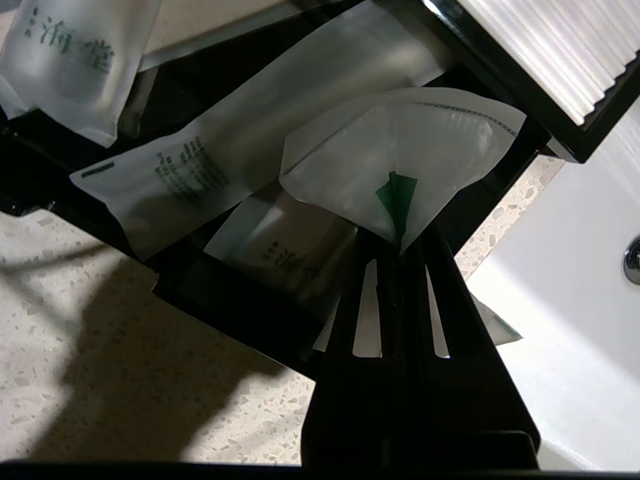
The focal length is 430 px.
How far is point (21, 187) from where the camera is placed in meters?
0.14

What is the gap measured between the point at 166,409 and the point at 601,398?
0.44 meters

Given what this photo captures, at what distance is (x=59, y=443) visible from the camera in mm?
215

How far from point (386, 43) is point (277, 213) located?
0.246ft

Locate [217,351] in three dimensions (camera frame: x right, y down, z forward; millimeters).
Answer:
(-49, 53, 212)

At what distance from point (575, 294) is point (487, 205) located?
309 mm

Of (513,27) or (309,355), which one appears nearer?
(513,27)

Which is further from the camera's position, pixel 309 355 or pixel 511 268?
pixel 511 268

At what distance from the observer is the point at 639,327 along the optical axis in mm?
416

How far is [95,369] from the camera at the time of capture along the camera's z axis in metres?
0.21

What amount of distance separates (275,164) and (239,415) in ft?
0.45

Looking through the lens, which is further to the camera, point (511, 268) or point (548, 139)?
point (511, 268)

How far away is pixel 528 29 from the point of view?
5.06 inches

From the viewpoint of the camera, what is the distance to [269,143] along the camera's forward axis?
5.95 inches

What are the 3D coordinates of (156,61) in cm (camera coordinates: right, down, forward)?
(-5.8, -6.3, 16.0)

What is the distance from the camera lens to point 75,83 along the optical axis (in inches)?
5.77

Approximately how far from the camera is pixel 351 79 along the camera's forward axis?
0.496ft

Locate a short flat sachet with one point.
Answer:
[395,154]
